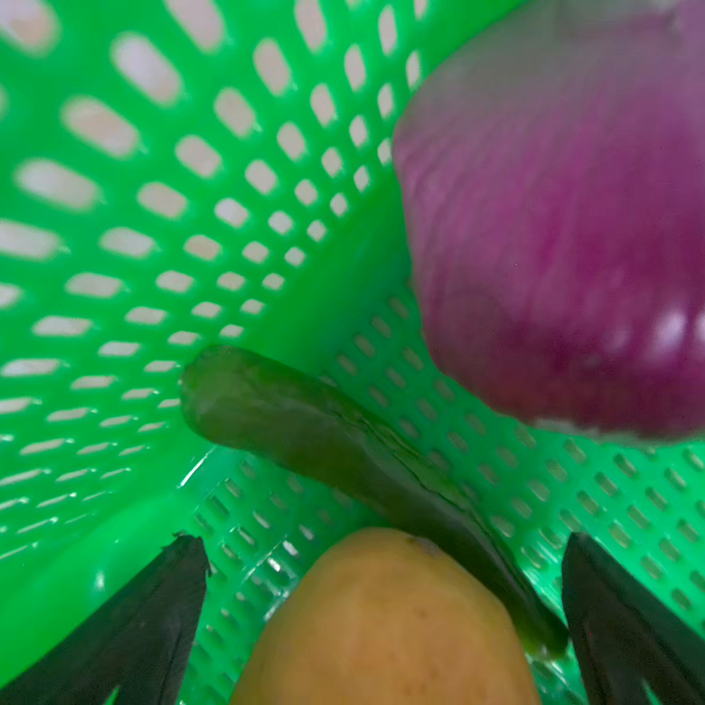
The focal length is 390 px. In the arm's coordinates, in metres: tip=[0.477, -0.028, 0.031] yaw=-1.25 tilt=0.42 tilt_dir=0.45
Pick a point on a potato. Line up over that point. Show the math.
Potato: pixel (389, 627)
Going straight down, the gripper lands at: (374, 563)
Error right in the image ≈ 0.003 m
Error up in the image ≈ 0.004 m
Image right, in the arm's axes = (cos(yaw), sin(yaw)) = (cos(-1.25), sin(-1.25)) = (0.315, -0.949)
Image up, in the arm's axes = (-sin(yaw), cos(yaw)) = (0.949, 0.315)
Move = error right * image right + error up * image up = 0.003 * (0.315, -0.949) + 0.004 * (0.949, 0.315) = (0.005, -0.002) m
Goal = tip + move = (0.477, -0.028) + (0.005, -0.002) = (0.482, -0.030) m
Distance to move = sqrt(0.005^2 + (-0.002)^2) = 0.005 m
Already lined up (within 0.02 m)? 0.005 < 0.02, so yes
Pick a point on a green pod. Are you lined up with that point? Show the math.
Green pod: pixel (256, 407)
Going straight down, the gripper lands at: (374, 563)
Error right in the image ≈ -0.026 m
Error up in the image ≈ 0.037 m
Image right, in the arm's axes = (cos(yaw), sin(yaw)) = (cos(-1.25), sin(-1.25)) = (0.315, -0.949)
Image up, in the arm's axes = (-sin(yaw), cos(yaw)) = (0.949, 0.315)
Move = error right * image right + error up * image up = -0.026 * (0.315, -0.949) + 0.037 * (0.949, 0.315) = (0.027, 0.036) m
Goal = tip + move = (0.477, -0.028) + (0.027, 0.036) = (0.504, 0.008) m
Distance to move = sqrt(0.027^2 + 0.036^2) = 0.045 m
Lined up (within 0.02 m)? 0.045 >= 0.02, so no
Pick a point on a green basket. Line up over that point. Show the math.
Green basket: pixel (103, 184)
Going straight down, the gripper lands at: (374, 563)
Error right in the image ≈ -0.029 m
Error up in the image ≈ 0.070 m
Image right, in the arm's axes = (cos(yaw), sin(yaw)) = (cos(-1.25), sin(-1.25)) = (0.315, -0.949)
Image up, in the arm's axes = (-sin(yaw), cos(yaw)) = (0.949, 0.315)
Move = error right * image right + error up * image up = -0.029 * (0.315, -0.949) + 0.070 * (0.949, 0.315) = (0.057, 0.050) m
Goal = tip + move = (0.477, -0.028) + (0.057, 0.050) = (0.534, 0.022) m
Distance to move = sqrt(0.057^2 + 0.050^2) = 0.076 m
Already lined up (within 0.02 m)? 0.076 >= 0.02, so no
